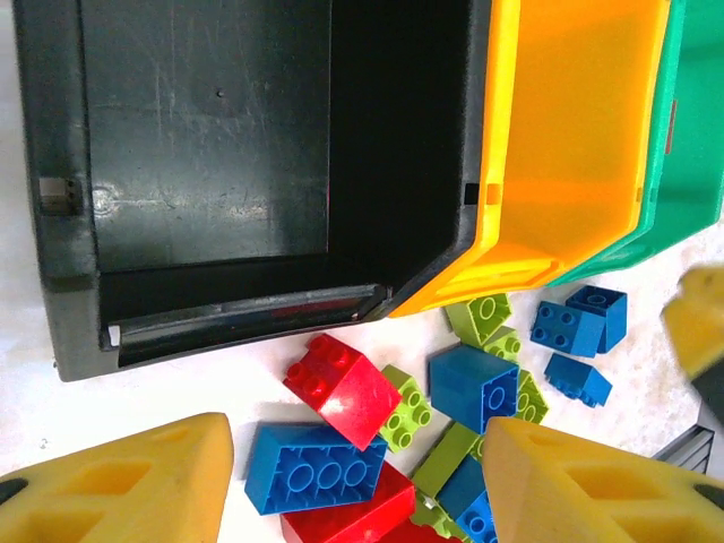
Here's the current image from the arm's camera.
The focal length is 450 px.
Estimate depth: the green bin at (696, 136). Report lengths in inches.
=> 11.3 inches.
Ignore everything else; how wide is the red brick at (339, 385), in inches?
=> 1.2 inches.
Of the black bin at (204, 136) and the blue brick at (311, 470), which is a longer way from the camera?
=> The blue brick.
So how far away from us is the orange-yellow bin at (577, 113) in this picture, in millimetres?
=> 228 millimetres.
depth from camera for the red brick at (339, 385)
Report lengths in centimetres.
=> 19.0 centimetres.
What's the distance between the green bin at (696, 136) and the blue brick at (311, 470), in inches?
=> 12.3 inches.
